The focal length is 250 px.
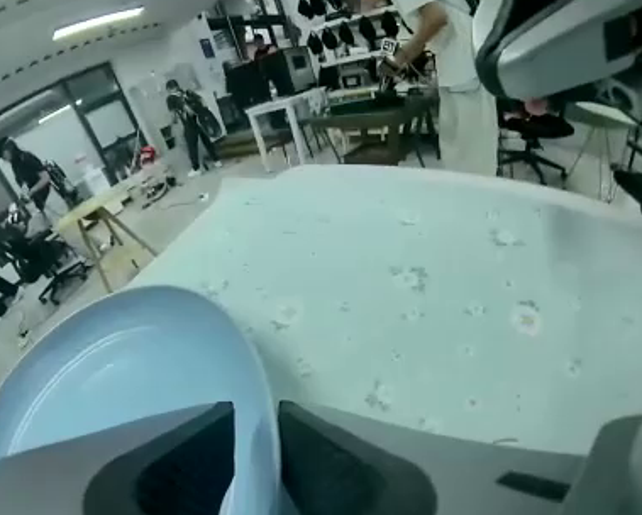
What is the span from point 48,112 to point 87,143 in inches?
33.98

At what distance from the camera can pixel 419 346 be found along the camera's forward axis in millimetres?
154

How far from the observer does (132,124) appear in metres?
3.66

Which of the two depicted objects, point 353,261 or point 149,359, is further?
point 353,261

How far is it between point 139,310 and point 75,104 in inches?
210.31

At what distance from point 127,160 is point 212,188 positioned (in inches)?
94.16

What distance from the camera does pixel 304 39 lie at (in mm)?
2480

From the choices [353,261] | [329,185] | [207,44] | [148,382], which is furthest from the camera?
[207,44]

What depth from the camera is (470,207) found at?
25.6cm

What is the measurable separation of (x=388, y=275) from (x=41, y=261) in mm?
2998

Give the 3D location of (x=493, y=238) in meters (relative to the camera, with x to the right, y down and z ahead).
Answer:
(0.151, -0.018, 0.215)

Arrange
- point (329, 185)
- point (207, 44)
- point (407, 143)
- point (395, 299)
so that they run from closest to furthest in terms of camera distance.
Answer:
1. point (395, 299)
2. point (329, 185)
3. point (407, 143)
4. point (207, 44)

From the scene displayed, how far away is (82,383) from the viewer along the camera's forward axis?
116mm

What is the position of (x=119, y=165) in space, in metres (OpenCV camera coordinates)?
(-3.535, -1.788, 3.618)

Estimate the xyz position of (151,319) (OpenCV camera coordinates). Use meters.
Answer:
(-0.113, 0.042, 0.145)

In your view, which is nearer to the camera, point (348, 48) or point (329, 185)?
point (329, 185)

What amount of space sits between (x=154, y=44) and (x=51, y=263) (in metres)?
4.62

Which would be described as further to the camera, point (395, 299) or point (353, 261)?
point (353, 261)

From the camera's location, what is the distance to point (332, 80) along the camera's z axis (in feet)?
9.33

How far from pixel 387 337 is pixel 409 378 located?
0.100ft

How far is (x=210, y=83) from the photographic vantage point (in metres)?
4.69

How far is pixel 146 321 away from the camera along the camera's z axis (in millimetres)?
145

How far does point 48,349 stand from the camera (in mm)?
114
